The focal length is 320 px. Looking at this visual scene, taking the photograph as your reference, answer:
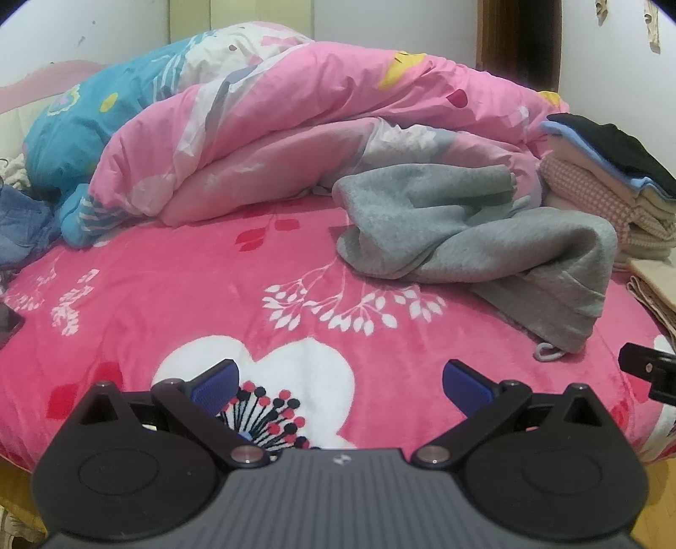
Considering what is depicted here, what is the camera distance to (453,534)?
3.9 cm

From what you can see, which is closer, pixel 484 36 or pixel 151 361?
pixel 151 361

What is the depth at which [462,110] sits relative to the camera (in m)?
0.457

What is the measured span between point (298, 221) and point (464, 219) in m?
0.249

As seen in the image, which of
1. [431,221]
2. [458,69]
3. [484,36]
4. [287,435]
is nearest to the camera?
[287,435]

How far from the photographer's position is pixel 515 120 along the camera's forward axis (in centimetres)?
48.8

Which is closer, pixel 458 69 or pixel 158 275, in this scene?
pixel 158 275

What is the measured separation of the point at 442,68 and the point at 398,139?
19.3 cm

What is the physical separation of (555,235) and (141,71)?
851 mm

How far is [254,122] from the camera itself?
419 millimetres

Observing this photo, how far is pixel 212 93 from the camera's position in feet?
1.241

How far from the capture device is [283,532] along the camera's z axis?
40mm

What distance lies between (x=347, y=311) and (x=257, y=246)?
0.179 meters

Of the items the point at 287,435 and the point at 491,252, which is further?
the point at 491,252

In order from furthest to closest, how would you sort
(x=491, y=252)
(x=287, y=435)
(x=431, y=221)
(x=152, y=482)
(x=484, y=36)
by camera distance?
1. (x=484, y=36)
2. (x=431, y=221)
3. (x=491, y=252)
4. (x=287, y=435)
5. (x=152, y=482)

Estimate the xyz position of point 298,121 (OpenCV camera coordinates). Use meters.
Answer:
(-0.066, -0.260, 0.445)

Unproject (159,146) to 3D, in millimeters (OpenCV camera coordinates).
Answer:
(-282, -219, 397)

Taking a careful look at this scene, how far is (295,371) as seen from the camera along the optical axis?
0.918ft

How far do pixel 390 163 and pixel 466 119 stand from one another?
175mm

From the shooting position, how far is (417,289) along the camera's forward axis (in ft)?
1.187

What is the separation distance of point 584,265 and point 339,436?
11.01 inches

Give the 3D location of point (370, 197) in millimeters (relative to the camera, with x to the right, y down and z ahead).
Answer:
(38, -113, 388)

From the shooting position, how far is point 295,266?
398 millimetres
